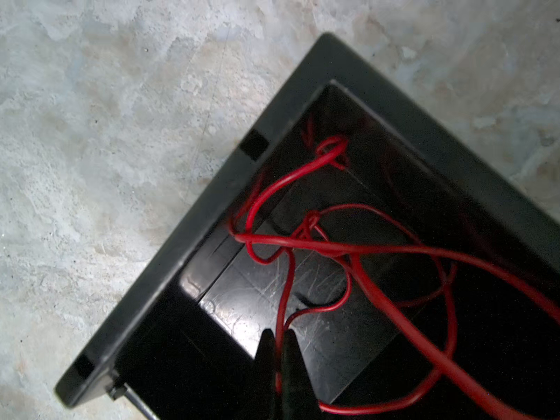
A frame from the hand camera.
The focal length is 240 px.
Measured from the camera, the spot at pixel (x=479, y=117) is 12.8 cm away.
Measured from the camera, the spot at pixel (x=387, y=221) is 13.4 cm away.
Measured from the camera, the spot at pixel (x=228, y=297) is 15.0 cm away.
